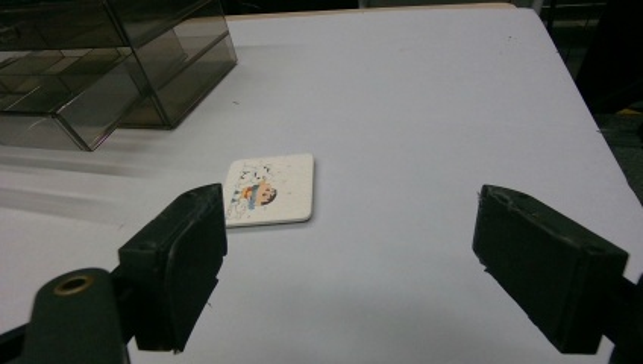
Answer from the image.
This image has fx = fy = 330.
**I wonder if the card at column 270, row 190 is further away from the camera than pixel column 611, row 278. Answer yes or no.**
Yes

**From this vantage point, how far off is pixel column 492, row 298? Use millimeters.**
About 143 millimeters

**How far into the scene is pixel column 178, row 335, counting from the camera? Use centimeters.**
About 6.6 centimeters

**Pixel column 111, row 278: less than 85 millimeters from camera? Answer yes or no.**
Yes

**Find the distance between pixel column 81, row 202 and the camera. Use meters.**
About 0.225 meters

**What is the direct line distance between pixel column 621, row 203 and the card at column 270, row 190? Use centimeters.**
About 19.0 centimeters

